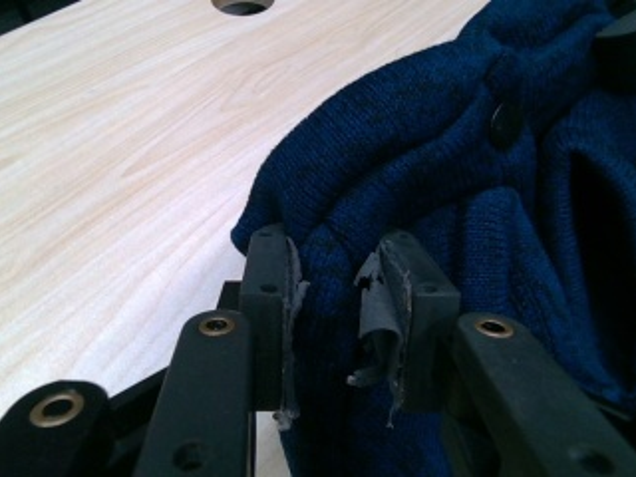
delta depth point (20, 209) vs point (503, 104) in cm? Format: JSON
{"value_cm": 12.1}
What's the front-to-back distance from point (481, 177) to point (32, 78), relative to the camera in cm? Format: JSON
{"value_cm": 17.4}
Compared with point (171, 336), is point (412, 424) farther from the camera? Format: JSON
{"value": false}
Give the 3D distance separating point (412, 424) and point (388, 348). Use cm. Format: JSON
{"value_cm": 2.2}
